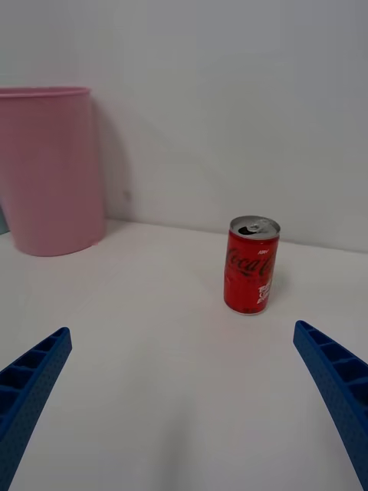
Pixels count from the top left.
Operator: need width of the can
Use a full sentence.
Robot: The can measures 5.1cm across.
Operator: Estimate the actual length of the can. Use a full sentence.
Robot: At full length, the can measures close to 11.0cm.
Operator: Give an estimate of the distance between the can located at (x=251, y=265) and the pink bin located at (x=50, y=173). Use a full sentence.
Robot: The real-world distance between the can and the pink bin is approximately 28.8cm.
